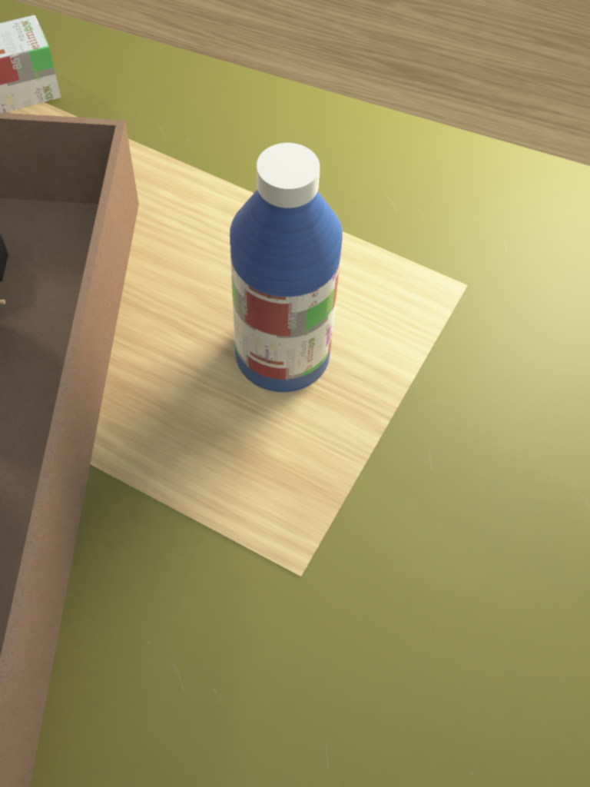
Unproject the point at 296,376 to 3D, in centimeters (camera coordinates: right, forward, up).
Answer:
(0.1, 55.6, 1.0)

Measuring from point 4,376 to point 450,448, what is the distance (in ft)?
0.887

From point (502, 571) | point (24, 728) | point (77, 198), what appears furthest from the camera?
point (77, 198)

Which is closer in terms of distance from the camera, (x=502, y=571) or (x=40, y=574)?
(x=40, y=574)

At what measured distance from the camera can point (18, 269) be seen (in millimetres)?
608

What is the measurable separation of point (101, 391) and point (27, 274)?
0.106 m

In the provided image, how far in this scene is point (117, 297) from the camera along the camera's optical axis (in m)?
0.591

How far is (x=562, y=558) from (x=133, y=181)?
0.357 metres

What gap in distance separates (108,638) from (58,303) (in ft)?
0.718

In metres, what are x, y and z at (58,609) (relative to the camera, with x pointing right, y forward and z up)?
(-0.122, 0.486, -0.112)

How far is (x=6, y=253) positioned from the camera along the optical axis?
60.9 centimetres

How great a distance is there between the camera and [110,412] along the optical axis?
1.831 feet

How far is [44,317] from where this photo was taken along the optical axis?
589mm

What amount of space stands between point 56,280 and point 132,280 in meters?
0.048

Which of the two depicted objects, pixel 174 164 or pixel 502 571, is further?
pixel 174 164

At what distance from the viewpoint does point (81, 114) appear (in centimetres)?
68.8

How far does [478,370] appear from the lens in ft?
1.908

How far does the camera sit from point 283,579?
508mm

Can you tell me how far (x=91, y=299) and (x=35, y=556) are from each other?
15.1 centimetres

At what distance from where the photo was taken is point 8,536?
20.19 inches

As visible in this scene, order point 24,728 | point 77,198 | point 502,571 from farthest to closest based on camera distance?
point 77,198 → point 502,571 → point 24,728

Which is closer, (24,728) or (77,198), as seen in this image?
(24,728)

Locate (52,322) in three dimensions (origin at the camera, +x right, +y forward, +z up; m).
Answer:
(-0.152, 0.587, 0.044)
